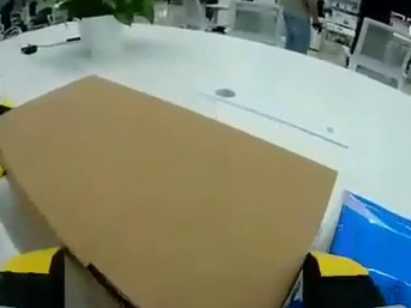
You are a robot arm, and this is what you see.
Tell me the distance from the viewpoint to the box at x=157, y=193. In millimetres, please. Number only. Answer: 130
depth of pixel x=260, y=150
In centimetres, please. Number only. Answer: 16.6
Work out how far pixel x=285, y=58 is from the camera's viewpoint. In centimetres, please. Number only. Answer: 79.7
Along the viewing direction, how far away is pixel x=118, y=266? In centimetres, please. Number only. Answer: 9.4
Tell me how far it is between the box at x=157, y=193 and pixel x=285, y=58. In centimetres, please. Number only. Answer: 81.2
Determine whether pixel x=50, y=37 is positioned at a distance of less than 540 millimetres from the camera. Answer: No.
